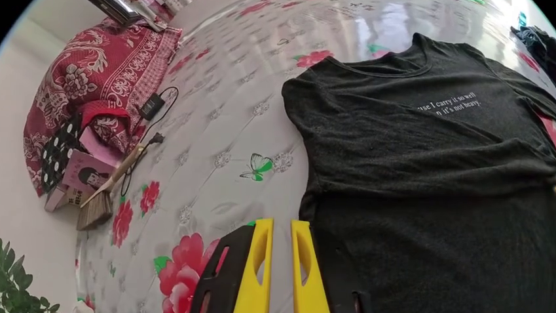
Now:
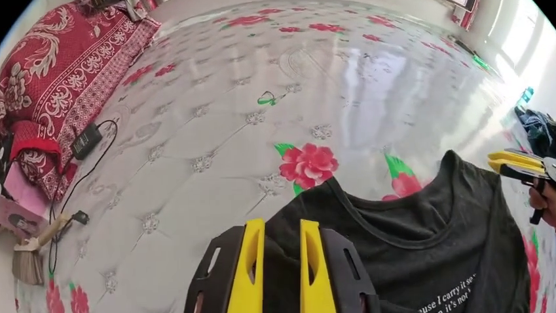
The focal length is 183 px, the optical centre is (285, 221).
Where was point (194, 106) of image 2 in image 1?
[234, 61]
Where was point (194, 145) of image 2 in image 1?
[240, 74]
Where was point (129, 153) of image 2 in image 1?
[192, 96]
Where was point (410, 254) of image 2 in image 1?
[393, 79]
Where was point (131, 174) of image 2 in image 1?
[198, 103]
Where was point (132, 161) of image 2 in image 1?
[197, 98]
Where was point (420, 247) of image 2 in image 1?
[400, 76]
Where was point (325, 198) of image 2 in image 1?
[325, 66]
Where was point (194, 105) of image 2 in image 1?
[234, 60]
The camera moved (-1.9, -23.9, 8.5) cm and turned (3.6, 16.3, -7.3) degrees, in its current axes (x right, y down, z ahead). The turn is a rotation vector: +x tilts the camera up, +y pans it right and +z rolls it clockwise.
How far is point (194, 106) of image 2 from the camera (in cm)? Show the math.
Same point in image 1: (234, 61)
Lens distortion: too large to triangulate
Estimated depth ≈ 30.7 cm
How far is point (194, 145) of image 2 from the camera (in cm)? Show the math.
Same point in image 1: (240, 74)
Lens distortion: too large to triangulate
Estimated depth ≈ 26.8 cm
